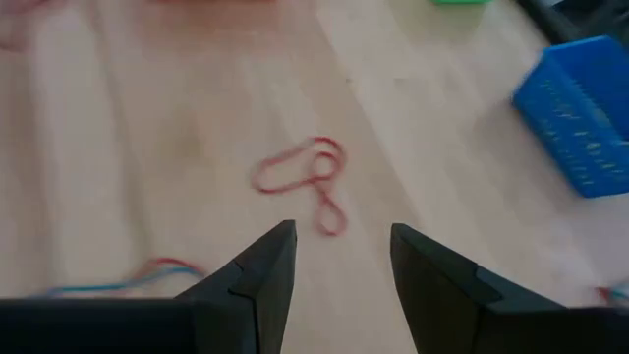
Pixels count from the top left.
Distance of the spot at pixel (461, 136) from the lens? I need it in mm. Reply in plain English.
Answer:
300 millimeters, roughly.
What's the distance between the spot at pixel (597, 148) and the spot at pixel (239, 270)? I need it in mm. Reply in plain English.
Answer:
That's roughly 335 millimeters.
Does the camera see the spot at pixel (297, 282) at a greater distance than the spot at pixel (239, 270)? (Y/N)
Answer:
Y
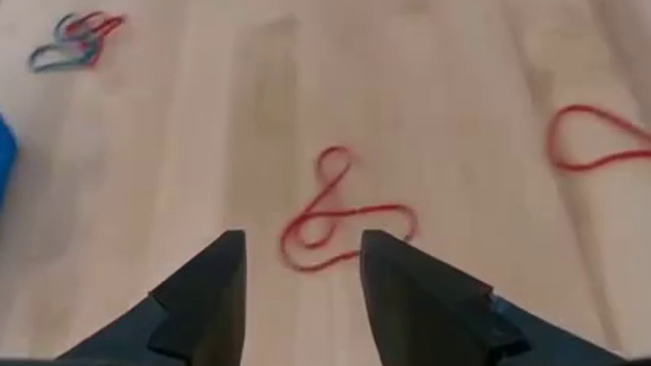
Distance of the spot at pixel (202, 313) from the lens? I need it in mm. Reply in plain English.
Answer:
67 millimeters, roughly.
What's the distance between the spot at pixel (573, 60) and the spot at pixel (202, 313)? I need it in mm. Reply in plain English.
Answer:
That's roughly 311 millimeters.
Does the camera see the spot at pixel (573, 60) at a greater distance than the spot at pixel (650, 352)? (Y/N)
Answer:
Y
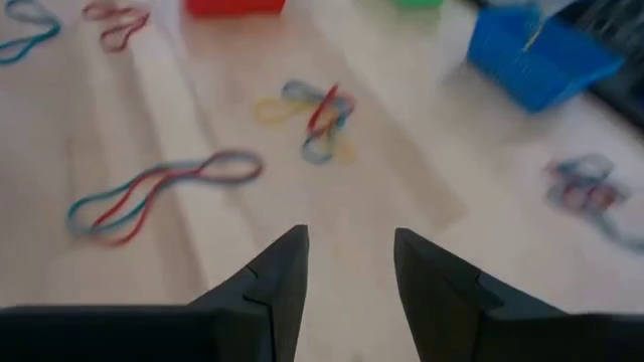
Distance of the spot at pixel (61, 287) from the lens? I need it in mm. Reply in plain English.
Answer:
214 millimeters, roughly.
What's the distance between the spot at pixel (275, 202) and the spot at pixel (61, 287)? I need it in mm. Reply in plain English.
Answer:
That's roughly 156 millimeters.
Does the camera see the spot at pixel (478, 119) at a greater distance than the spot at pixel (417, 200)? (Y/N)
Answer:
Y
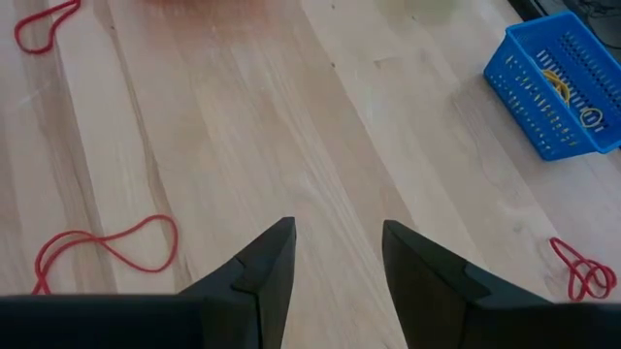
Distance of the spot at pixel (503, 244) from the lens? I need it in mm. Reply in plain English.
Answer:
290 millimeters, roughly.
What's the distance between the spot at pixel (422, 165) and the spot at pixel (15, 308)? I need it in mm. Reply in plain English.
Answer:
That's roughly 304 millimeters.
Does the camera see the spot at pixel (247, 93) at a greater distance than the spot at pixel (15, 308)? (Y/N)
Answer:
Y
